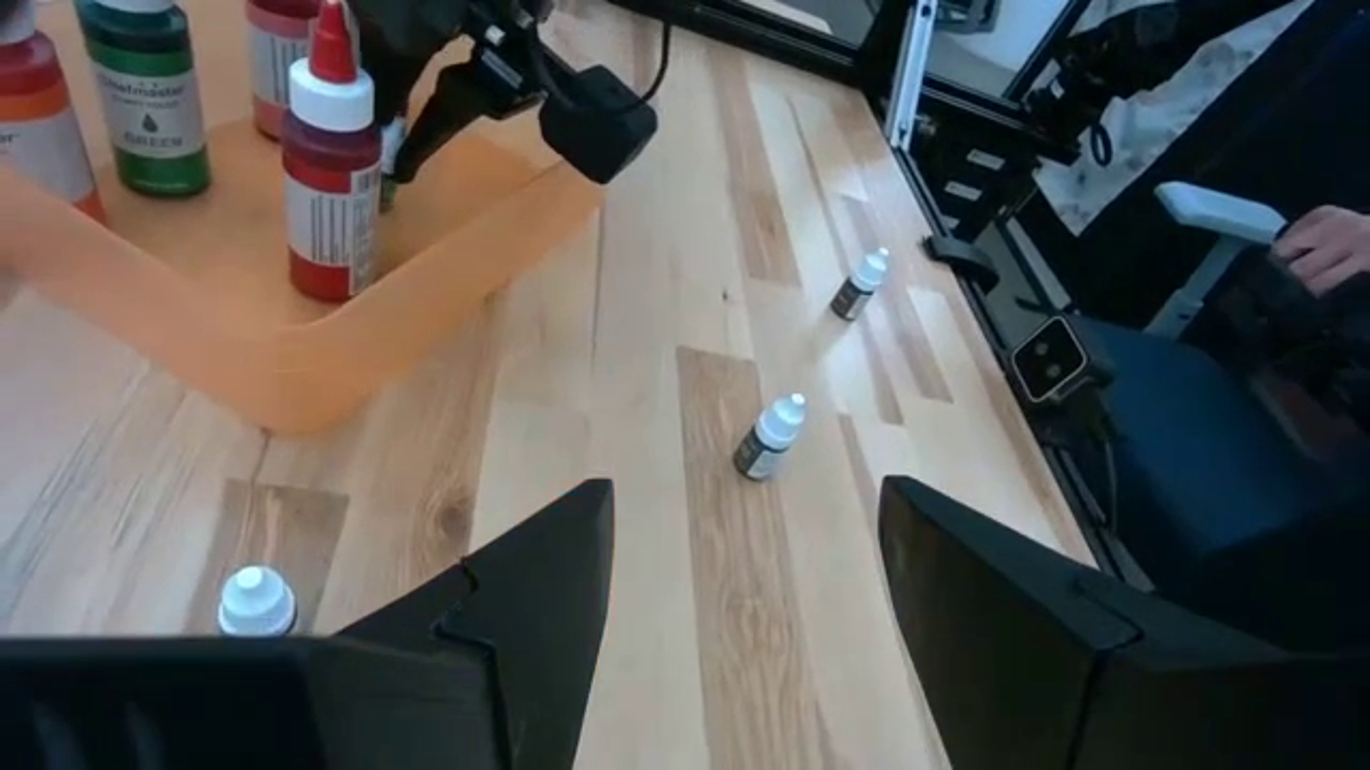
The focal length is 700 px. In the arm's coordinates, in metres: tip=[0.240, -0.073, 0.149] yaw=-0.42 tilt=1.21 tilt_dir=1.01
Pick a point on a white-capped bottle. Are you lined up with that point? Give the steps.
White-capped bottle: at (773, 435)
Going straight down, the gripper lands: below the image
Error right in the image ~ 0.071 m
Error up in the image ~ 0.147 m
Image right, in the arm's axes = (cos(yaw), sin(yaw)) = (cos(-0.42), sin(-0.42)) = (0.913, -0.408)
Image up, in the arm's axes = (-sin(yaw), cos(yaw)) = (0.408, 0.913)
Move = error right * image right + error up * image up = 0.071 * (0.913, -0.408) + 0.147 * (0.408, 0.913) = (0.125, 0.105) m
Goal = tip + move = (0.240, -0.073) + (0.125, 0.105) = (0.365, 0.032) m
Length of the move = sqrt(0.125**2 + 0.105**2) = 0.163 m
Lined up (within 0.02 m)? 0.163 >= 0.02, so no
